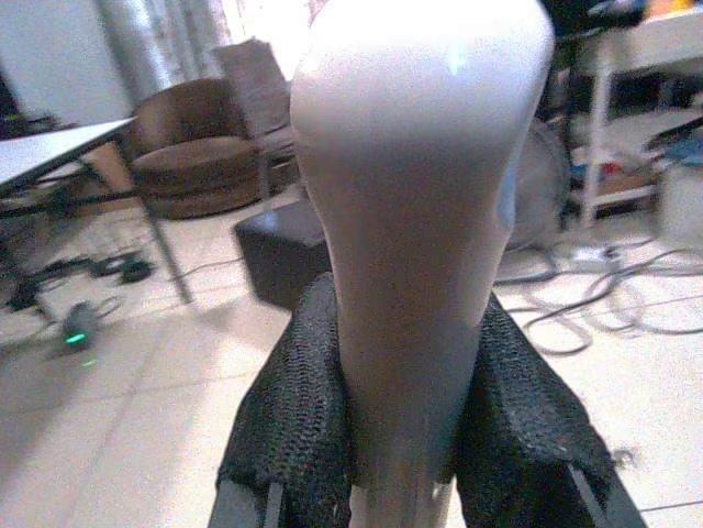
Measured from the camera, the surface at <648, 307> is 1.130 meters away.
Measured from the camera, the surface at <560, 345> is 1.073 meters away.
Measured from the camera, the surface at <587, 305> is 1.175 meters away.
Measured from the camera, the surface at <397, 502> is 0.073 meters away.
Measured from the camera, the surface at <520, 348> is 0.068 meters away.
Measured from the camera, the surface at <68, 141> is 1.114 meters away.
Straight-line distance, the surface at <604, 339> to the surface at <560, 345>: 0.104 meters.
The depth of the surface at <604, 339> is 1.066 meters.
